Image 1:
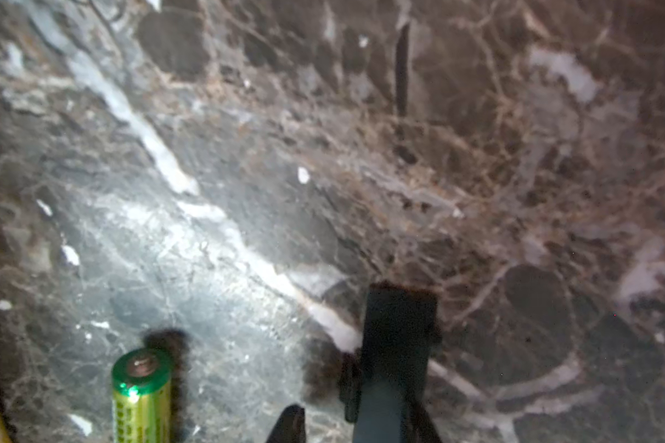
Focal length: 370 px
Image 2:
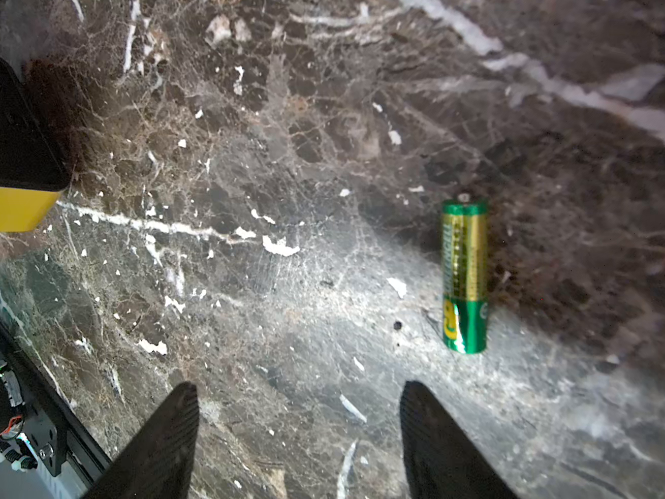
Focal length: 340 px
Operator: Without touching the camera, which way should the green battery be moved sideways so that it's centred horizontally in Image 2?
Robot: left
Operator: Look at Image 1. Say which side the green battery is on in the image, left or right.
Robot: left
